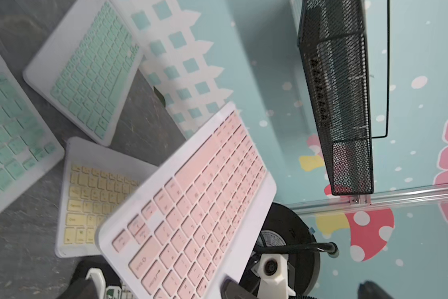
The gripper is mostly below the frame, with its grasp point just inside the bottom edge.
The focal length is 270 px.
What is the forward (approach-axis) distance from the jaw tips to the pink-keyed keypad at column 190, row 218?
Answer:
14 centimeters
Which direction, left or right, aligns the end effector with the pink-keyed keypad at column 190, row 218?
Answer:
Left
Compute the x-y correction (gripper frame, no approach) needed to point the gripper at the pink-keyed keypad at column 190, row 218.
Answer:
3 centimeters to the left / 9 centimeters down
